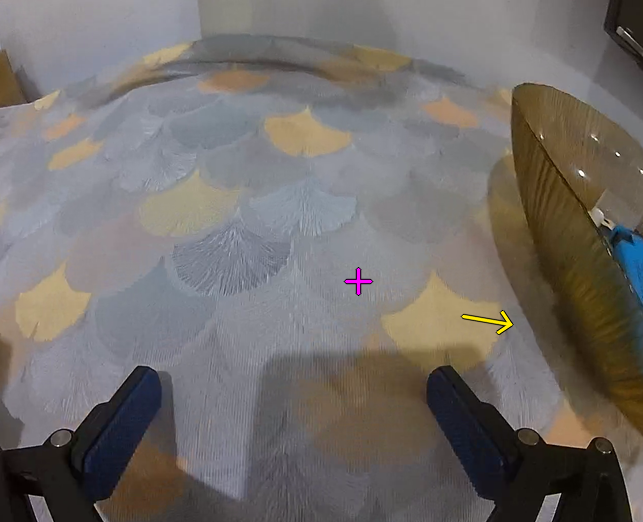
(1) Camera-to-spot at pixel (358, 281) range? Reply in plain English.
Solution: Estimated at 13.5 cm.
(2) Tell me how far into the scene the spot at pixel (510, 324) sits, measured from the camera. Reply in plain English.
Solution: Looks like 12.6 cm.
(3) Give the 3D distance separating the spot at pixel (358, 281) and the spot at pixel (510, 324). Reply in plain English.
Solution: Looks like 7.6 cm.
